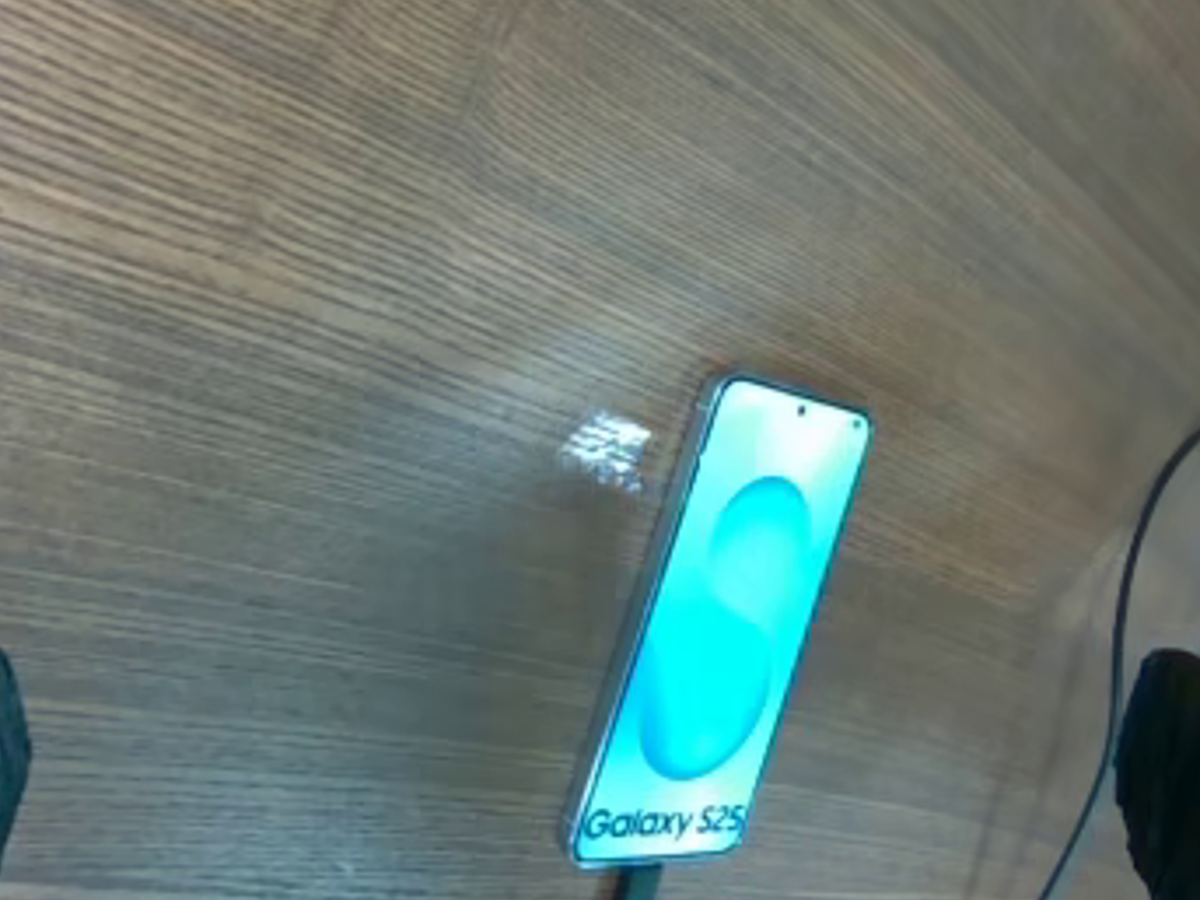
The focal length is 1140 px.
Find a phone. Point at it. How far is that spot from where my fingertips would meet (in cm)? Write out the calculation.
Where the fingertips would meet: pixel (578, 706), depth ≈ 9.5 cm
Phone: pixel (771, 474), depth ≈ 33.1 cm
Forward = object depth − fingertip depth = 33.1 − 9.5 = 23.6 cm
Right of the fingertips ≈ 5.4 cm
Down from the fingertips ≈ 1.6 cm
Straight-line distance = √(forward² + right² + down²) = √(23.6² + 5.4² + 1.6²) = 24.3 cm
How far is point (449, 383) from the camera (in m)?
0.271
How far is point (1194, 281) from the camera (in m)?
0.480
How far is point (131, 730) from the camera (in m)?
0.240
